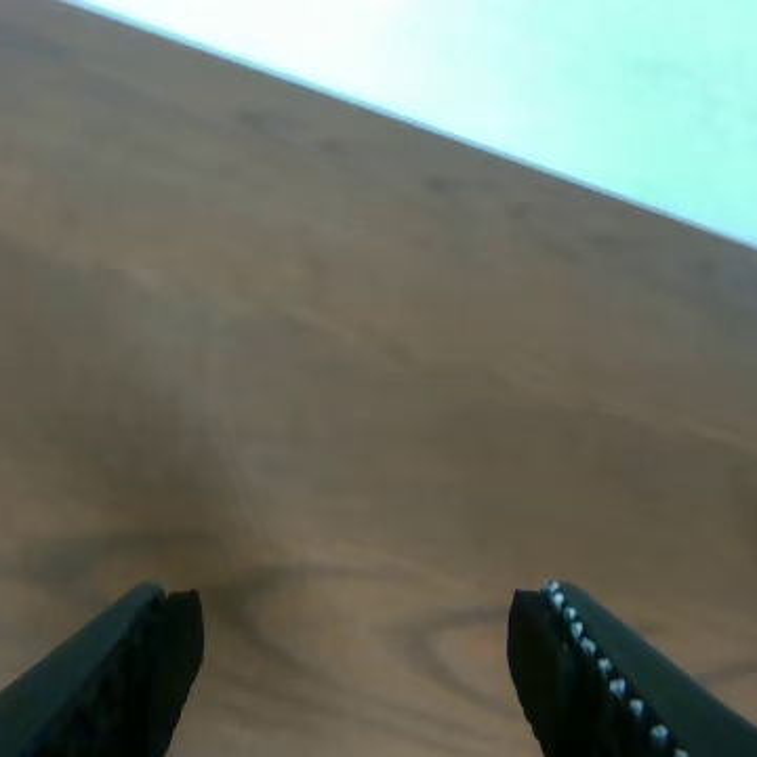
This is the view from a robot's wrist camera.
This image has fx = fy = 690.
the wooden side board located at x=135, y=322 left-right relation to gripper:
Left.
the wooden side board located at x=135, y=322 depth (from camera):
47.4 cm.
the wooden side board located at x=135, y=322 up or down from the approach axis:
Down.
